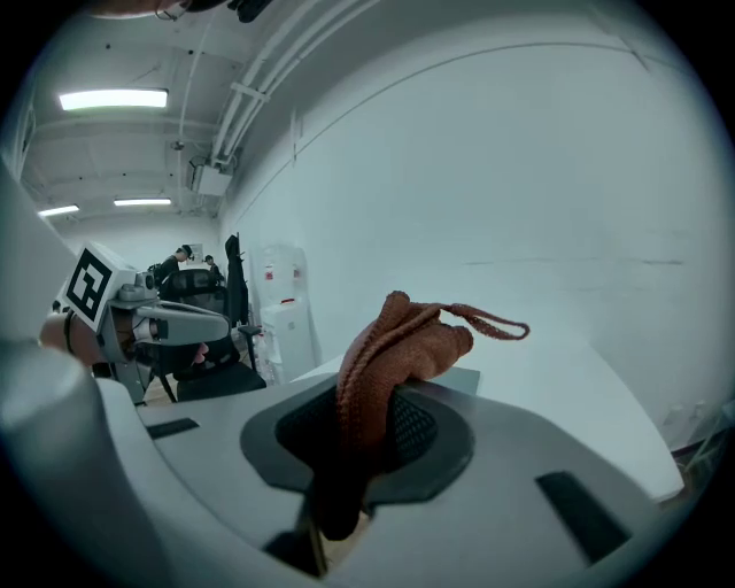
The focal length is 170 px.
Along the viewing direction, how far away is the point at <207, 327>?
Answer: I'd say 15.0 cm.
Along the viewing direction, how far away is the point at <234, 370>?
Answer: I'd say 95.5 cm.
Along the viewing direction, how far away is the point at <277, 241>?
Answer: I'd say 161.2 cm.
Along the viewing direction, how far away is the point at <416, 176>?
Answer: I'd say 71.5 cm.
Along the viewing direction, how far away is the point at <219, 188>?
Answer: I'd say 245.5 cm.
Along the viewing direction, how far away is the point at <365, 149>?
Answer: I'd say 86.1 cm.
